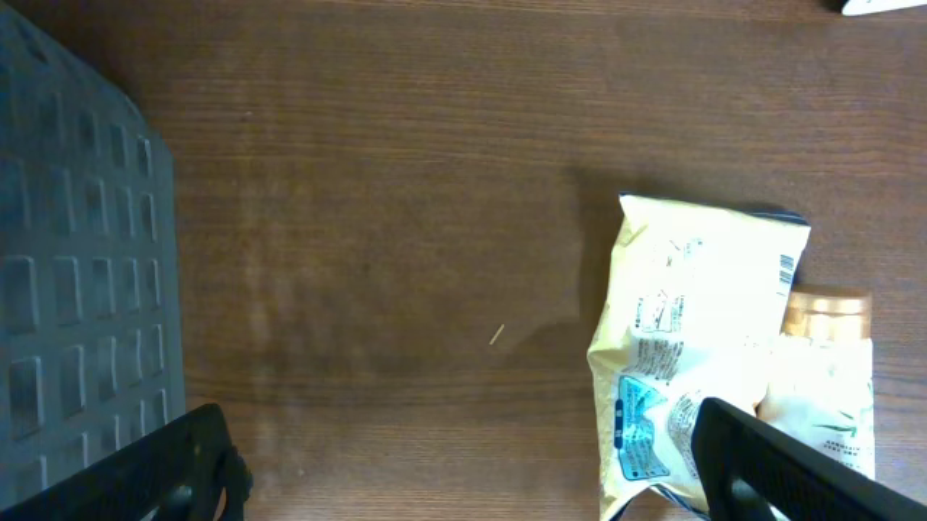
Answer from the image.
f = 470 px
### Under 3 inches from my fingertips to the teal label?
No

### how far do I still have to push forward to be even with the grey basket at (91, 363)
4.0 inches

### How far forward is the packet at (703, 258), measured from the fingertips along where the gripper points?
7.6 inches

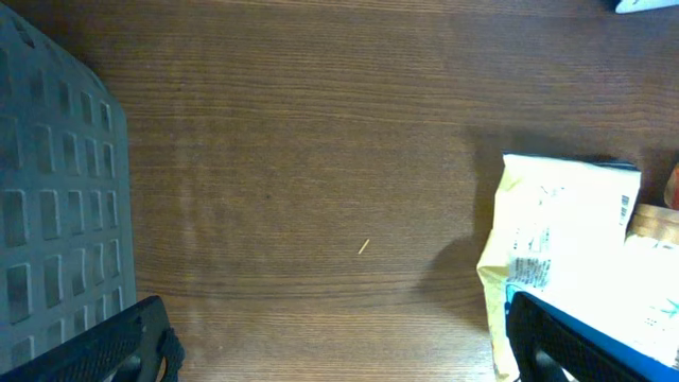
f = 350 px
### Under 15 inches from my fingertips to the grey basket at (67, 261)?
Yes

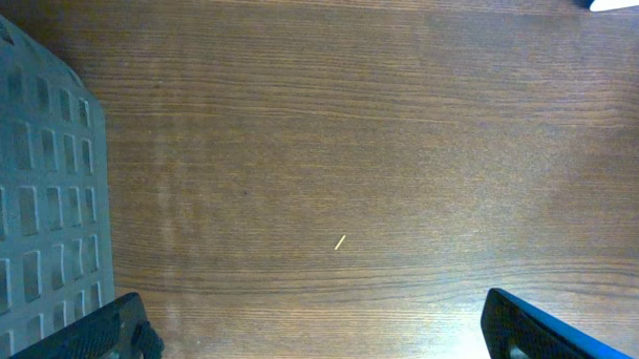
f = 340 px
### Under 4 inches from my fingertips to the grey basket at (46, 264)?
No

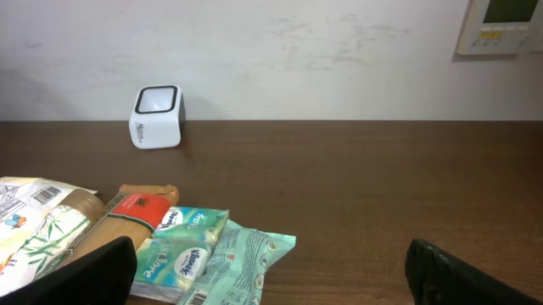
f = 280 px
### Under 16 inches from my fingertips to the packet at (249, 249)?
Yes

